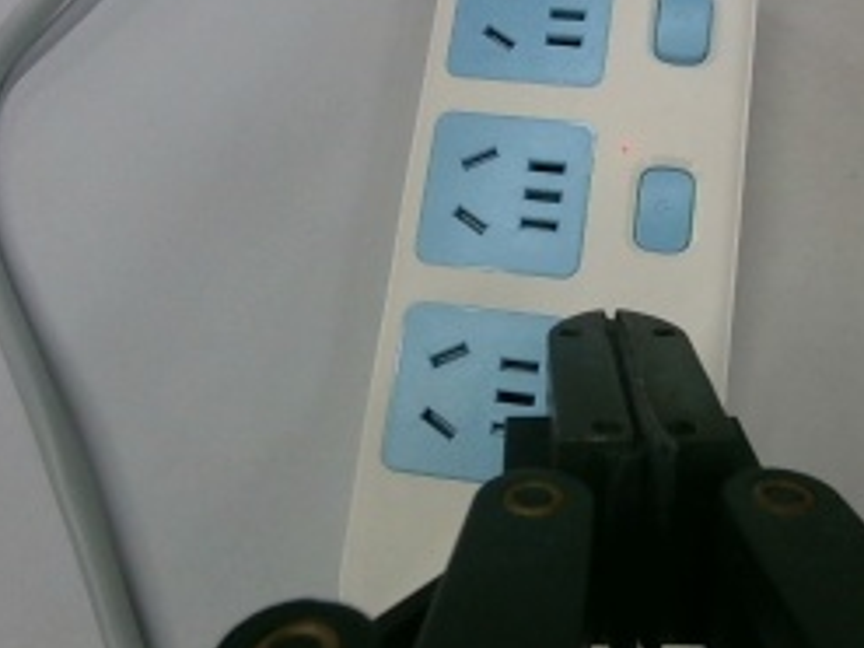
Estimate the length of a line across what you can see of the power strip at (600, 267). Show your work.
Physical size ~ 6.9 cm
Edges: (400, 233), (731, 290)
Apparent size = sqrt((731 - 400)**2 + (290 - 233)**2) = 336 px
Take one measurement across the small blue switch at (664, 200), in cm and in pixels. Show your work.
Physical size ~ 1.7 cm
Edges: (660, 250), (668, 170)
Apparent size = sqrt((668 - 660)**2 + (250 - 170)**2) = 80 px
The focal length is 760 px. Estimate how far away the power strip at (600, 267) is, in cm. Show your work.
Distance from the camera = focal length * physical size / apparent size = 760 * 6.9 / 336 = 15.6 cm
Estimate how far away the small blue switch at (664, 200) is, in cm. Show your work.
Distance from the camera = focal length * physical size / apparent size = 760 * 1.7 / 80 = 16.1 cm
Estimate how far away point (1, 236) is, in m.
0.20
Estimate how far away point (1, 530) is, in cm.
18.1
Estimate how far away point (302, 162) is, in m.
0.20
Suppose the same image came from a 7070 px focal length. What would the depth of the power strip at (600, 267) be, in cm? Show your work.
Distance from the camera = focal length * physical size / apparent size = 7070 * 6.9 / 336 = 145.2 cm
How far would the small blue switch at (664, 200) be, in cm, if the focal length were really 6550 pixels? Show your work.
Distance from the camera = focal length * physical size / apparent size = 6550 * 1.7 / 80 = 139.2 cm
